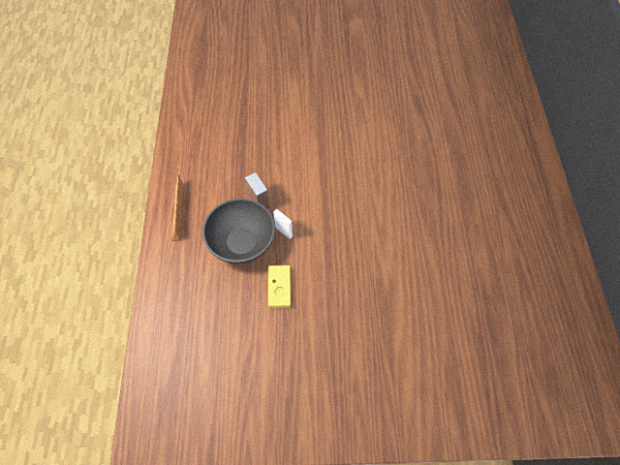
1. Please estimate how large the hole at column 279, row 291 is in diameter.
2 centimeters.
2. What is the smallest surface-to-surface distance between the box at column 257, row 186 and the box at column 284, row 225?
5 centimeters.
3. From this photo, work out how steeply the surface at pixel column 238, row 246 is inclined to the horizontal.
0°.
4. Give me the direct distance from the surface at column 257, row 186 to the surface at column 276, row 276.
20 centimeters.
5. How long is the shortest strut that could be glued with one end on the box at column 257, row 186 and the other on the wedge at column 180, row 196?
15 centimeters.
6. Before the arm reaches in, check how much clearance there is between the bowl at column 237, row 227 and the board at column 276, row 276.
3 centimeters.
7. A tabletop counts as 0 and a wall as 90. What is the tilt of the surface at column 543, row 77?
90°.
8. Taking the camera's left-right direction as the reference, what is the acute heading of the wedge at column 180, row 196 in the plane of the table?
86°.
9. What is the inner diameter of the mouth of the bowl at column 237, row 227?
14 centimeters.
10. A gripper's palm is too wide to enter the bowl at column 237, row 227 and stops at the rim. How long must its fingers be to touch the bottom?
5 centimeters.
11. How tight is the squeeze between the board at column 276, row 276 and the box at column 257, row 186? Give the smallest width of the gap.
14 centimeters.
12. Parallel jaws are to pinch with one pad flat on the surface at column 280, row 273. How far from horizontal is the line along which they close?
90°.
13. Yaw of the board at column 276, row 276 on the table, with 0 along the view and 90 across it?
3°.
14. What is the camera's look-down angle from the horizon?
62°.
